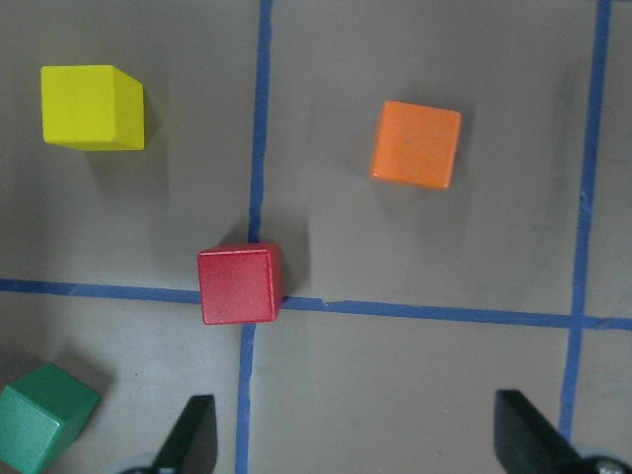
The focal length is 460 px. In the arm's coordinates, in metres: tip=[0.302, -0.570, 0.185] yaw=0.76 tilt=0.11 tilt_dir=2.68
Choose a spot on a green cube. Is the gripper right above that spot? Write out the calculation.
Green cube: at (46, 407)
Going straight down, the gripper lands at: (344, 311)
Offset right in the picture ~ -0.207 m
Offset up in the picture ~ -0.056 m
Picture right, in the arm's axes = (cos(yaw), sin(yaw)) = (cos(0.76), sin(0.76)) = (0.725, 0.689)
Picture up, in the arm's axes = (-sin(yaw), cos(yaw)) = (-0.689, 0.725)
Move = offset right * picture right + offset up * picture up = -0.207 * (0.725, 0.689) + (-0.056) * (-0.689, 0.725) = (-0.111, -0.183) m
Target = tip + move = (0.302, -0.570) + (-0.111, -0.183) = (0.191, -0.753) m
Length of the move = sqrt((-0.111)**2 + (-0.183)**2) = 0.214 m
Lined up (within 0.02 m)? 0.214 >= 0.02, so no
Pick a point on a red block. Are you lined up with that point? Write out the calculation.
Red block: at (240, 276)
Going straight down, the gripper lands at: (344, 311)
Offset right in the picture ~ -0.067 m
Offset up in the picture ~ 0.034 m
Picture right, in the arm's axes = (cos(yaw), sin(yaw)) = (cos(0.76), sin(0.76)) = (0.725, 0.689)
Picture up, in the arm's axes = (-sin(yaw), cos(yaw)) = (-0.689, 0.725)
Move = offset right * picture right + offset up * picture up = -0.067 * (0.725, 0.689) + 0.034 * (-0.689, 0.725) = (-0.072, -0.022) m
Target = tip + move = (0.302, -0.570) + (-0.072, -0.022) = (0.230, -0.592) m
Length of the move = sqrt((-0.072)**2 + (-0.022)**2) = 0.075 m
Lined up (within 0.02 m)? 0.075 >= 0.02, so no
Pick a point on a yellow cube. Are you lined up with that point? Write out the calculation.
Yellow cube: at (93, 113)
Going straight down, the gripper lands at: (344, 311)
Offset right in the picture ~ -0.159 m
Offset up in the picture ~ 0.140 m
Picture right, in the arm's axes = (cos(yaw), sin(yaw)) = (cos(0.76), sin(0.76)) = (0.725, 0.689)
Picture up, in the arm's axes = (-sin(yaw), cos(yaw)) = (-0.689, 0.725)
Move = offset right * picture right + offset up * picture up = -0.159 * (0.725, 0.689) + 0.140 * (-0.689, 0.725) = (-0.212, -0.008) m
Target = tip + move = (0.302, -0.570) + (-0.212, -0.008) = (0.090, -0.578) m
Length of the move = sqrt((-0.212)**2 + (-0.008)**2) = 0.212 m
Lined up (within 0.02 m)? 0.212 >= 0.02, so no
